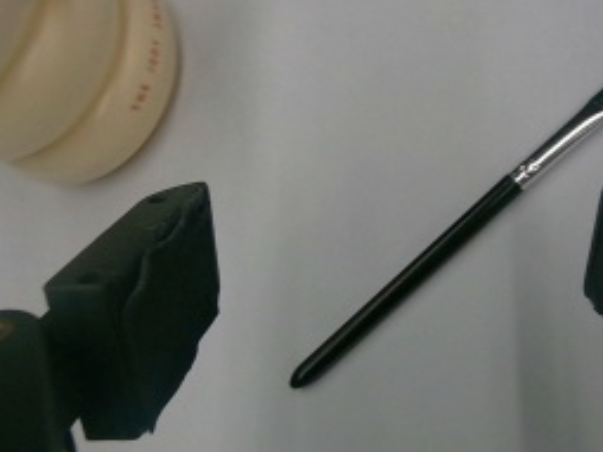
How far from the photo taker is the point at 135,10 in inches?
8.69

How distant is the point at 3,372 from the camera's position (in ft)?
0.215

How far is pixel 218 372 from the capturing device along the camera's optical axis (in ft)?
0.669

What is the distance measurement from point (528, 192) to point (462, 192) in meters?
0.022

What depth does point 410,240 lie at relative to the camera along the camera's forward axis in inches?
6.90

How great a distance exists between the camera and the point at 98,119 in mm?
218

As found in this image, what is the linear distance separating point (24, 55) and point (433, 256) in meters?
0.153

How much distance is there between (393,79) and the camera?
0.624 feet

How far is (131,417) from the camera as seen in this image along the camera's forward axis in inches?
3.08

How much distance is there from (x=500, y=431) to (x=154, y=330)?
0.382ft

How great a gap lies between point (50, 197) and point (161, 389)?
218 mm

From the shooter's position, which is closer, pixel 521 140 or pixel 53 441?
pixel 53 441

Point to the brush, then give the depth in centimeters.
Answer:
(471,218), 16.3 centimeters

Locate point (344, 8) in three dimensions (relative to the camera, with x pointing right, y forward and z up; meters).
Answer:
(0.018, 0.207, 0.087)

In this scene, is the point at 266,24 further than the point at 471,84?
Yes

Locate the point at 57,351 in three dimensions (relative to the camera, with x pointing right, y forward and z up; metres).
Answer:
(-0.033, 0.076, -0.017)

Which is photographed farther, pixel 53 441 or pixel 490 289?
pixel 490 289

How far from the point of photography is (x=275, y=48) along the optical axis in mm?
220
